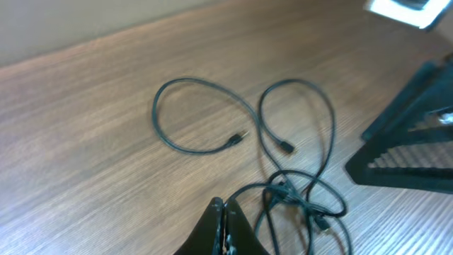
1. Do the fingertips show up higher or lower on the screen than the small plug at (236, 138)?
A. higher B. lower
B
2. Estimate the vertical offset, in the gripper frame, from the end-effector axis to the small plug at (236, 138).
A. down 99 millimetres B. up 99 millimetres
A
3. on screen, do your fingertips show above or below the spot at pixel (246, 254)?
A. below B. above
B
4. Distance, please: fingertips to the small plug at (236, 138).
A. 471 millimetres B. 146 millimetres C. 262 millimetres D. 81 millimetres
C
